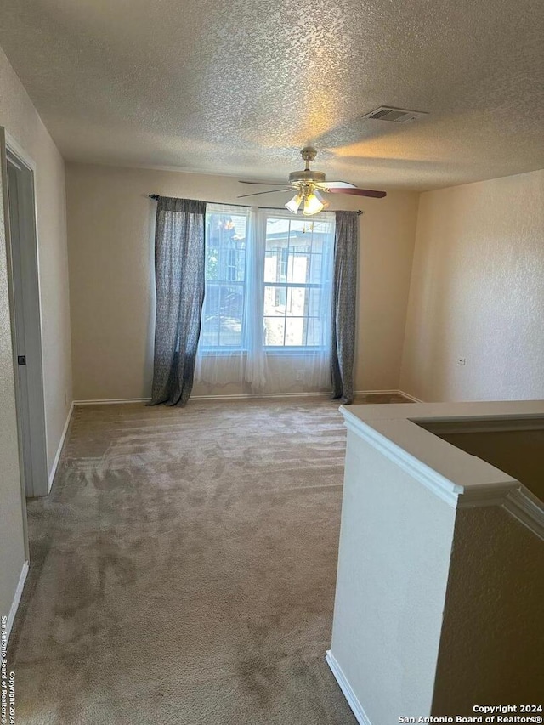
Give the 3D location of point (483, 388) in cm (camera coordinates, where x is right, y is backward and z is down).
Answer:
(214, -466, 27)

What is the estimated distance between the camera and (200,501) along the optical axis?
312 centimetres

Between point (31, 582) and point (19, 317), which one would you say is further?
point (19, 317)

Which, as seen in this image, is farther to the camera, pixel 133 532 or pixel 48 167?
pixel 48 167

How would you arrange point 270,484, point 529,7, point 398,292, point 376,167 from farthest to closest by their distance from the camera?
point 398,292 → point 376,167 → point 270,484 → point 529,7

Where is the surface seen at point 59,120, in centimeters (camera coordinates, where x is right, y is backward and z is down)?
(-144, -311, -164)

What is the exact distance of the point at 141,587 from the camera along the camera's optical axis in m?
2.27

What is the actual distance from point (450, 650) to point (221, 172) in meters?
4.69

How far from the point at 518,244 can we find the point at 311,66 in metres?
2.96

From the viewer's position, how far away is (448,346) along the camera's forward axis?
205 inches

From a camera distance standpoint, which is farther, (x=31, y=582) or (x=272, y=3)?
(x=31, y=582)

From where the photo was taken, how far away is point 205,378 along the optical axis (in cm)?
541

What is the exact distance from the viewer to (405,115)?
2.71m

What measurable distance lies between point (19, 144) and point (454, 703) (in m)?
2.95

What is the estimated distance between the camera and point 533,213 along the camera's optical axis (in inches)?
159

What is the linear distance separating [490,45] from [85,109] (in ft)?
7.52

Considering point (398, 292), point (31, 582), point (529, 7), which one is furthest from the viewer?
point (398, 292)

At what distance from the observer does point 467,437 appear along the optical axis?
1855 millimetres

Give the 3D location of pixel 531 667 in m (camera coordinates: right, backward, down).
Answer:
(0.77, -1.36, 0.90)

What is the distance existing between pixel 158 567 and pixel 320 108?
2.71m

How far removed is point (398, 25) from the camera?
1.73m

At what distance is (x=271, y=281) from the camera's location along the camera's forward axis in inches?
213

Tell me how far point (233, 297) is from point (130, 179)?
5.38ft
